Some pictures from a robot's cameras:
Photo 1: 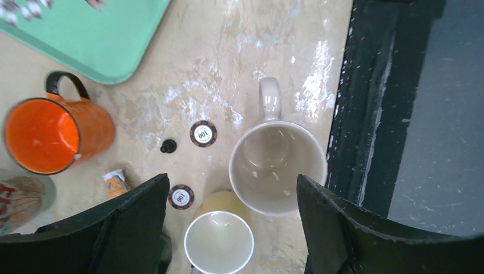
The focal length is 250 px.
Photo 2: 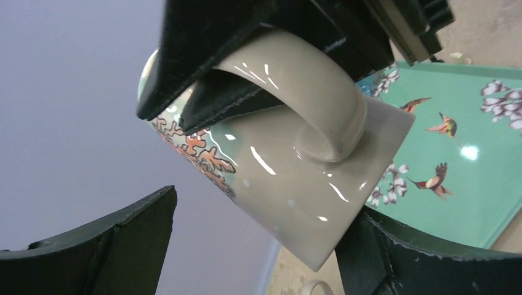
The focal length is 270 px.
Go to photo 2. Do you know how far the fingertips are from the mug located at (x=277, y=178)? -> around 1.9 in
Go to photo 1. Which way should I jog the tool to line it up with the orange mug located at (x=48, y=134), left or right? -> left
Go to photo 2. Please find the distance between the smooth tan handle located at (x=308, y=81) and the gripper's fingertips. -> around 3.5 in
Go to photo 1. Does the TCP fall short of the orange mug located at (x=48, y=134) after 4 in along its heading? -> yes
